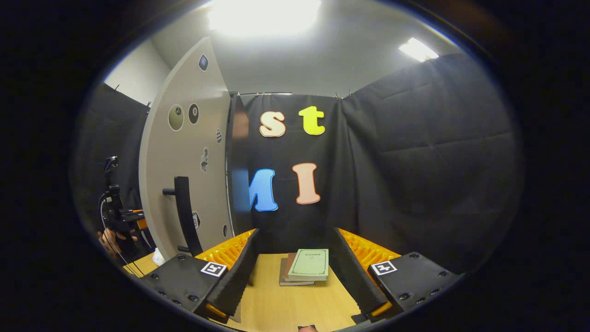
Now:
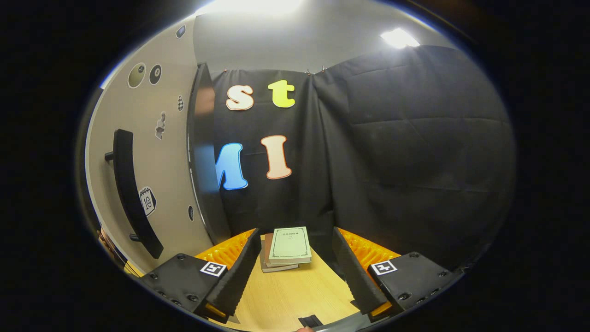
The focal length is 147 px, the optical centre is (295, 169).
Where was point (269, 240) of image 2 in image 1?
[291, 258]
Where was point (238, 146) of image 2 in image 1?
[271, 172]
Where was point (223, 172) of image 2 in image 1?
[255, 195]
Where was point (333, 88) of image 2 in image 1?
[360, 114]
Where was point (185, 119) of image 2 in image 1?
[223, 149]
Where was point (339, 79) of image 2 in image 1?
[366, 104]
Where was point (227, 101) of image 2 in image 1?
[261, 128]
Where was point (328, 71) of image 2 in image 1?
[355, 95]
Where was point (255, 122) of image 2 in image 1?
[287, 149]
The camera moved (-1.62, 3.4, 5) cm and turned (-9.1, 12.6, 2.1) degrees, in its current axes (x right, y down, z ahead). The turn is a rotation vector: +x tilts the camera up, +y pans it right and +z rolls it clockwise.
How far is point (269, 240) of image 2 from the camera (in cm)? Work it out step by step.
In image 1: (291, 258)
Lens distortion: too large to triangulate
Depth by eye ≈ 66.2 cm
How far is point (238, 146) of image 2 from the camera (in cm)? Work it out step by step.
In image 1: (271, 172)
Lens distortion: small
Corrected for the turn = (271, 172) rotated by (9.1, -12.6, -2.1) degrees = (235, 149)
Parallax in x = 235 - 238 = -3 px, too small to triangulate
Depth by eye ≈ 77.0 cm
